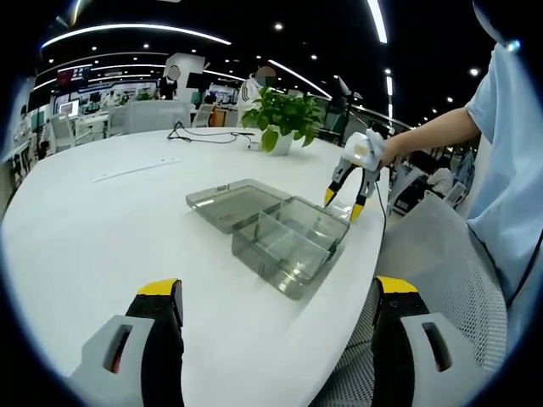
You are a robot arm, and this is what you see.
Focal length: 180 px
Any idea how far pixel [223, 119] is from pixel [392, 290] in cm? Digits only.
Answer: 453.9
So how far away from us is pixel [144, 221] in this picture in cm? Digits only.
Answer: 23.4
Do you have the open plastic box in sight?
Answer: Yes.
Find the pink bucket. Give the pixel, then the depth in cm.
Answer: Not in the image.
